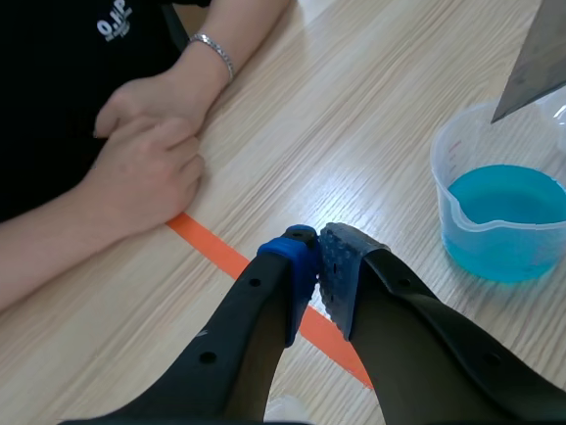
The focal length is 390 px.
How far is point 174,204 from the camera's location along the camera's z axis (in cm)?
35.6

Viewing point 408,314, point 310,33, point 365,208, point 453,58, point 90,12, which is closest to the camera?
point 408,314

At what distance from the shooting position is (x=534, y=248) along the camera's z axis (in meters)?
0.196

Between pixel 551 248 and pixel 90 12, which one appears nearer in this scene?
pixel 551 248

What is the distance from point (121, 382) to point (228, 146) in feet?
0.789

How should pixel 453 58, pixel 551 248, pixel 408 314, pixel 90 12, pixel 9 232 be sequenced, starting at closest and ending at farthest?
pixel 408 314 < pixel 551 248 < pixel 9 232 < pixel 453 58 < pixel 90 12

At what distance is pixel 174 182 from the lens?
0.350m

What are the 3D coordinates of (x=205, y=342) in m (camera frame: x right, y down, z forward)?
(-0.014, 0.023, 0.069)

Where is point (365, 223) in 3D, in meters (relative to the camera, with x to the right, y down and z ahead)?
(0.066, 0.009, 0.305)

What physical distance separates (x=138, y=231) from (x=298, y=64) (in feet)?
0.860

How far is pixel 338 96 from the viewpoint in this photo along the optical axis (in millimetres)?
403

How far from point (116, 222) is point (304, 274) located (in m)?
0.293

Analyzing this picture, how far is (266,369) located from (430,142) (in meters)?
0.296

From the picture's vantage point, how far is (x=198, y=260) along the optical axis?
0.332 metres

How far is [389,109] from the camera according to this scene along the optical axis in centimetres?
37.1

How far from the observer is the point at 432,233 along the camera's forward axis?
284mm

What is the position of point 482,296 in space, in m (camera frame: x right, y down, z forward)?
(0.131, 0.055, 0.248)

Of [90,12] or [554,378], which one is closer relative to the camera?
[554,378]

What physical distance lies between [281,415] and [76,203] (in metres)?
0.253

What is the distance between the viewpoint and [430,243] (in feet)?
0.919

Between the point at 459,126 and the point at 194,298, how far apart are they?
231mm

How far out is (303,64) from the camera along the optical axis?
17.80 inches

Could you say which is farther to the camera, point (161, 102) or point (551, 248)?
point (161, 102)
